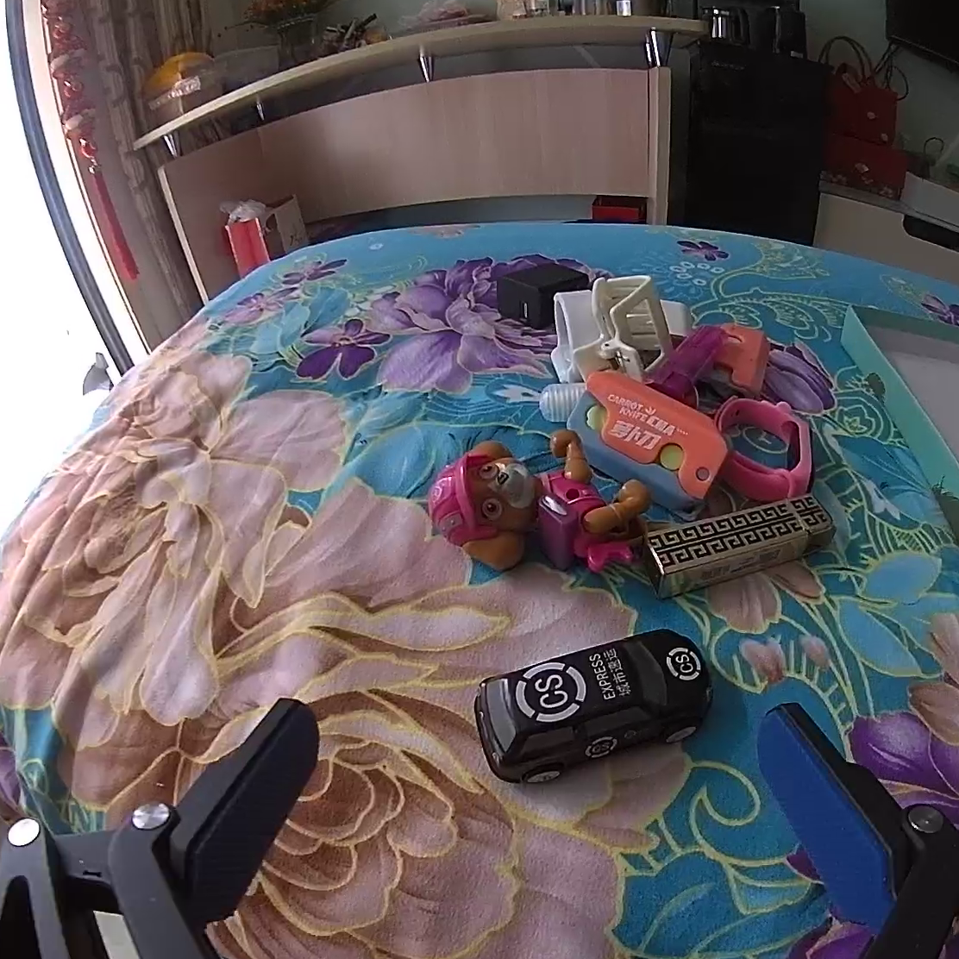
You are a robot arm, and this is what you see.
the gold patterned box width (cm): 2.4
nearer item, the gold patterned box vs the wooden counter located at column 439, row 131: gold patterned box
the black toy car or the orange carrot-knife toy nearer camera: black toy car
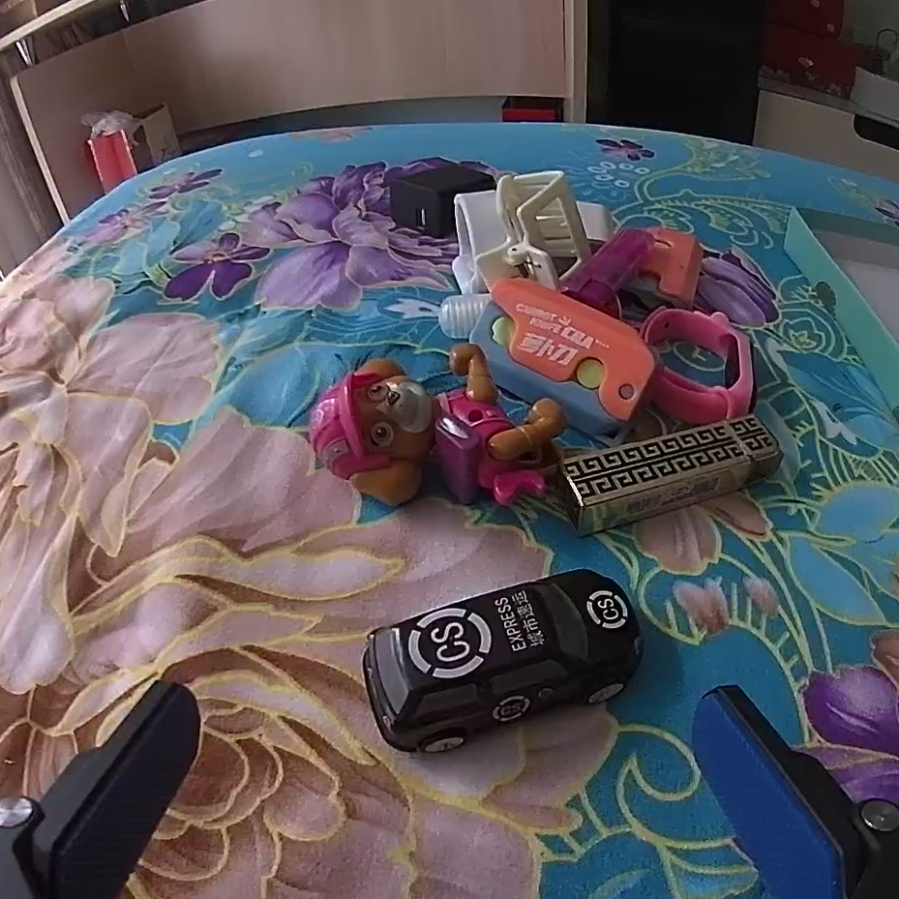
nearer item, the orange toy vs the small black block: orange toy
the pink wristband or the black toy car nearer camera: black toy car
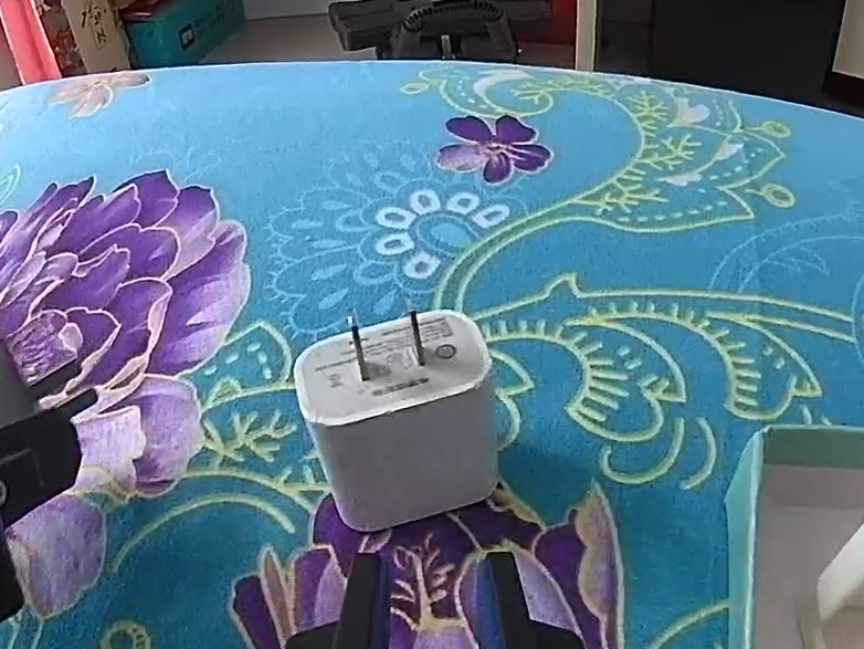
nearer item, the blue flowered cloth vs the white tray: white tray
